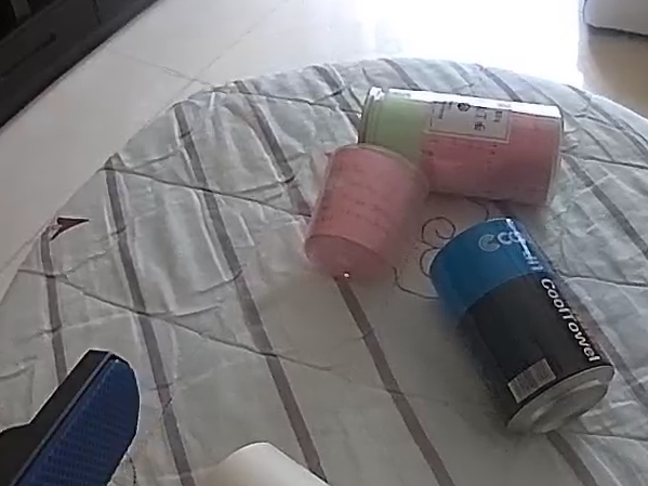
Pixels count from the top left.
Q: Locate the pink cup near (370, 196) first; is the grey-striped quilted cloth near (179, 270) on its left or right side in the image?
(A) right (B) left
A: B
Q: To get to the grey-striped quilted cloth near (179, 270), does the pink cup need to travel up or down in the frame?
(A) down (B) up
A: A
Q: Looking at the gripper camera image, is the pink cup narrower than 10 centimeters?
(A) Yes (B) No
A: A
